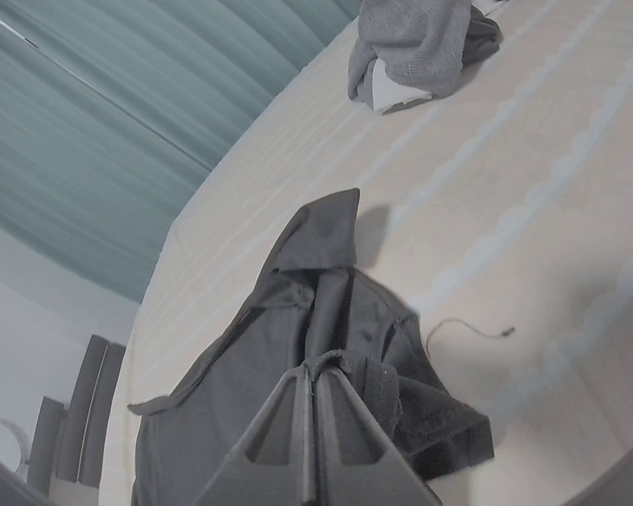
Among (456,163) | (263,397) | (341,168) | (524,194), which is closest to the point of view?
(524,194)

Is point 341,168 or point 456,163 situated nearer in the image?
point 456,163

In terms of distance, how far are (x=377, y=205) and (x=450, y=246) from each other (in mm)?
87

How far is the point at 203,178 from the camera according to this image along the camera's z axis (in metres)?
1.460

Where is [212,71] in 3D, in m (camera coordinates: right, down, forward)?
(-0.542, -0.950, 1.060)

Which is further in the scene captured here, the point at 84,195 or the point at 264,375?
the point at 84,195

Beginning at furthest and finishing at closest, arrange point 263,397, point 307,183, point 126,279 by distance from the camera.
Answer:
point 126,279 → point 307,183 → point 263,397

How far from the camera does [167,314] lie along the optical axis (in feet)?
1.758

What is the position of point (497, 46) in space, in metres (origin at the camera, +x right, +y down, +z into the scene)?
(0.213, -0.232, 0.193)

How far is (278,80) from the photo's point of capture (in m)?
1.165

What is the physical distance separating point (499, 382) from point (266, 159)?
1.871ft

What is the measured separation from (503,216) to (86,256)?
100.19 inches

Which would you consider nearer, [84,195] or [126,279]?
[84,195]

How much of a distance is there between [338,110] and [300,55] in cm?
105.6

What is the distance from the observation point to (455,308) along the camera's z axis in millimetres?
141

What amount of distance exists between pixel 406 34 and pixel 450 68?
0.209 ft

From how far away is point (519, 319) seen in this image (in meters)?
0.112

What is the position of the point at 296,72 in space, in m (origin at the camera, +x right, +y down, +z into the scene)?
(-0.102, -0.970, 1.156)

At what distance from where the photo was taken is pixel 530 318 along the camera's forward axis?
10.8cm

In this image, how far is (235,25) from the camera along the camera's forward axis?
0.926 m

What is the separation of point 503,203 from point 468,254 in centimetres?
4.3

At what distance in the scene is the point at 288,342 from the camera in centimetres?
21.4

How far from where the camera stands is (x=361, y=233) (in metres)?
0.226
